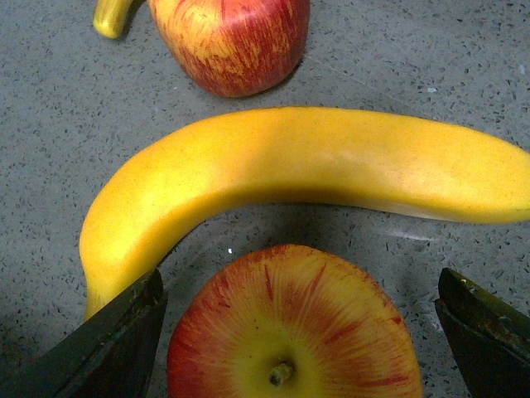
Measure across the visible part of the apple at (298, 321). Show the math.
True size ~ 5.6 cm
Edge pixels: (180, 321), (403, 321)
Size in the image = 403 - 180 = 223 px
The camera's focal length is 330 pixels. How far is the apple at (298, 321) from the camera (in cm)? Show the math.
Depth = focal length * true size / size in the image = 330 * 5.6 / 223 = 8.3 cm
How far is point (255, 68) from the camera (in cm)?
14.1
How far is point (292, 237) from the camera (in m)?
0.151
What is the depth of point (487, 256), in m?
0.135
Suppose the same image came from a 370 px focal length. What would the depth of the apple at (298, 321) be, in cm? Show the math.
Depth = focal length * true size / size in the image = 370 * 5.6 / 223 = 9.3 cm
